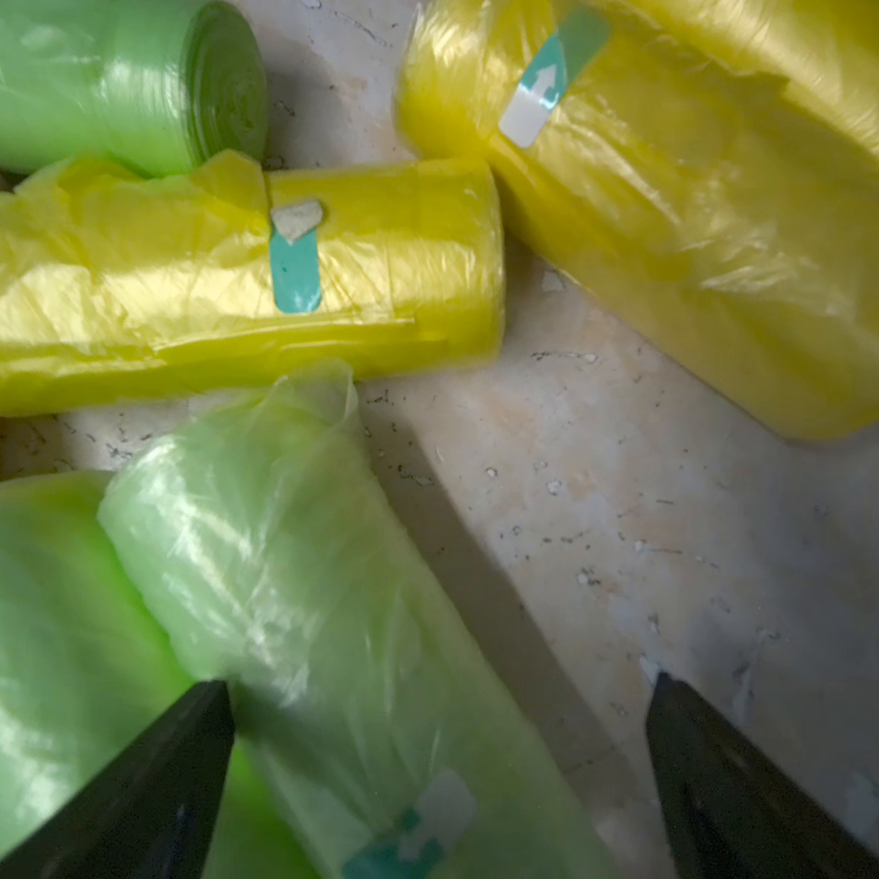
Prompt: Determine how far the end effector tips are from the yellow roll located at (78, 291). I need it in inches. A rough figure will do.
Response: 4 in

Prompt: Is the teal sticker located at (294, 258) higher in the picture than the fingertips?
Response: Yes

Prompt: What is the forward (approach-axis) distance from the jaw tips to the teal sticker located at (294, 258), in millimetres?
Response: 43 mm

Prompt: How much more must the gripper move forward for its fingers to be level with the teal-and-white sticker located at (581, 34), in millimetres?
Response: 69 mm

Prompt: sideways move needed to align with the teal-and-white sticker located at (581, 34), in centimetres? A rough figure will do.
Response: Right by 3 cm

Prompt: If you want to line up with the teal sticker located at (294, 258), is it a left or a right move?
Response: Left

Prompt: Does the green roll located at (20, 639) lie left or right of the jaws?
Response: Left

